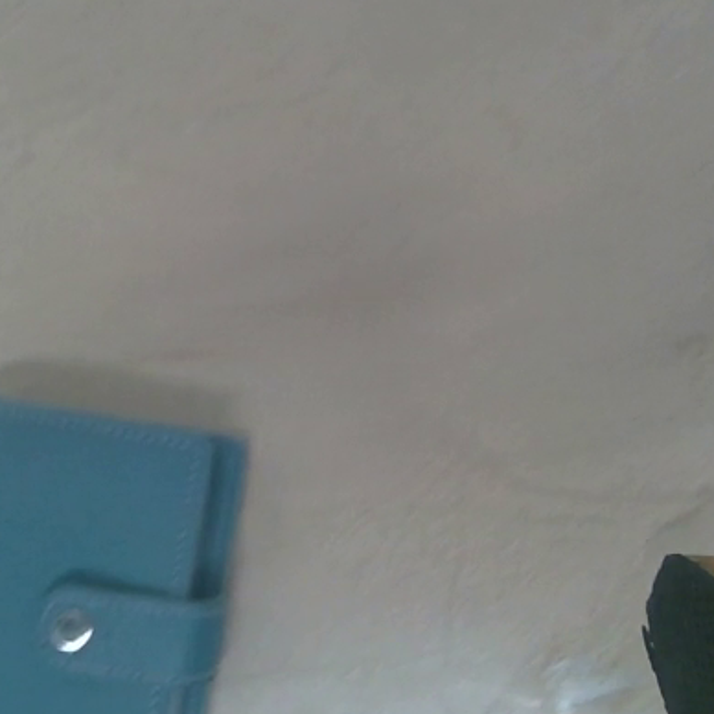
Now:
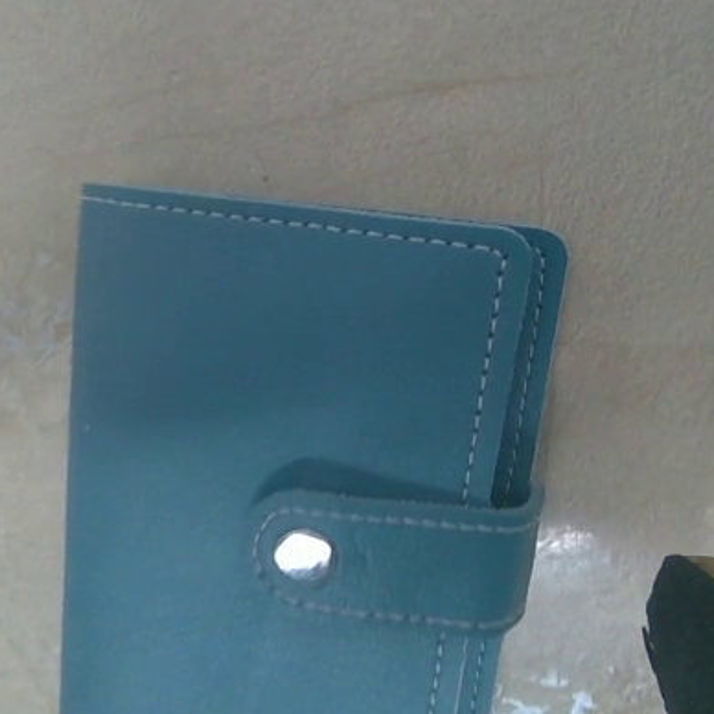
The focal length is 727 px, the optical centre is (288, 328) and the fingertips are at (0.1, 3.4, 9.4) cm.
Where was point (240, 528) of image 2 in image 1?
[33, 613]
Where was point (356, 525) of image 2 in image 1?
[104, 610]
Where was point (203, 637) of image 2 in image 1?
out of view
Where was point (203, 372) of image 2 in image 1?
[21, 511]
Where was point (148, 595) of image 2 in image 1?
out of view
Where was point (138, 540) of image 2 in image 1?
out of view
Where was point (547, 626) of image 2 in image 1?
[239, 700]
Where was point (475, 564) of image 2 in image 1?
[177, 636]
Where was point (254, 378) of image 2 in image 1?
[51, 515]
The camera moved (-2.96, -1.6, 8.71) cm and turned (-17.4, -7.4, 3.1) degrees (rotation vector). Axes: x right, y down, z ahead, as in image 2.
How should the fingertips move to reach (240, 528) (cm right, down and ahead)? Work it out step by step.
In image 1: (33, 613)
Lens distortion: small
Corrected for the turn = (33, 613) rotated by (17.4, 7.4, -3.1) degrees = (157, 383)
Shift in y = 383 - 528 = -145 px
Pixels from centre = 383 - 328 = 55 px
Depth = (focal length · move down - pixels from centre · move ahead) / shift = (727 · (-1.6) - 55 · 8.71) / (-145) = (-1163.2 - 479.05) / (-145) = -1642.25 / (-145) = 11.3 cm
Right of the camera = (x - centre x) · depth / focal length = (240 - 288) · 11.3 / 727 = -0.7 cm
Down from the camera = (y - centre y) · depth / focal length = (528 - 328) · 11.3 / 727 = 3.1 cm
Offset = (right, down, depth) - fingertips = (-0.7, 3.1, 11.3) - (0.1, 3.4, 9.4) = (-0.8, -0.3, 1.9) cm
Between the fingers? no
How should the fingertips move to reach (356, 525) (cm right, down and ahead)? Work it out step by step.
In image 1: (104, 610)
Lens distortion: small
Corrected for the turn = (104, 610) rotated by (17.4, 7.4, -3.1) degrees = (219, 379)
Shift in y = 379 - 525 = -146 px
Pixels from centre = 379 - 328 = 51 px
Depth = (focal length · move down - pixels from centre · move ahead) / shift = (727 · (-1.6) - 51 · 8.71) / (-146) = (-1163.2 - 444.21) / (-146) = -1607.41 / (-146) = 11.0 cm
Right of the camera = (x - centre x) · depth / focal length = (356 - 288) · 11.0 / 727 = 1.0 cm
Down from the camera = (y - centre y) · depth / focal length = (525 - 328) · 11.0 / 727 = 3.0 cm
Offset = (right, down, depth) - fingertips = (1.0, 3.0, 11.0) - (0.1, 3.4, 9.4) = (0.9, -0.4, 1.6) cm
Between the fingers? no
